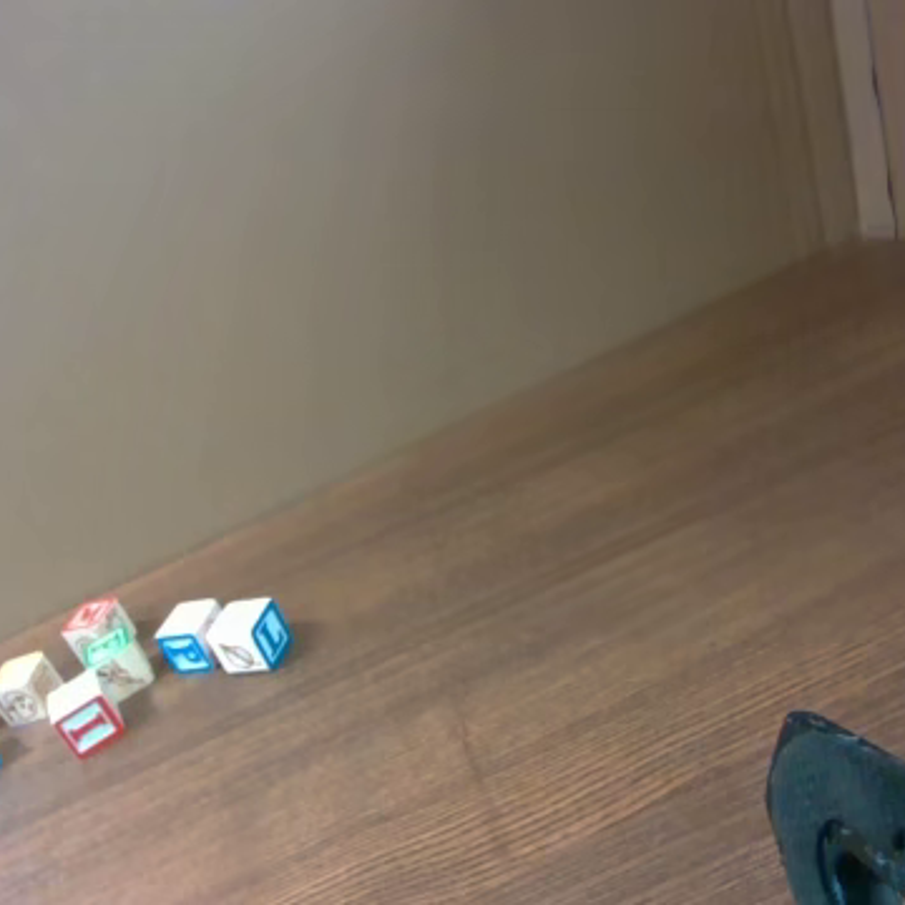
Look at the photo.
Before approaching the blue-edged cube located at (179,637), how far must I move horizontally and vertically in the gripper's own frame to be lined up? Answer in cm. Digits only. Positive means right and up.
[-11.7, -22.4]

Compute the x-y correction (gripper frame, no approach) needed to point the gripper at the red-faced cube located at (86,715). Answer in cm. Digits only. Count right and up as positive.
[-16.1, -24.7]

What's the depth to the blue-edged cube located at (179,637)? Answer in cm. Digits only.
47.4

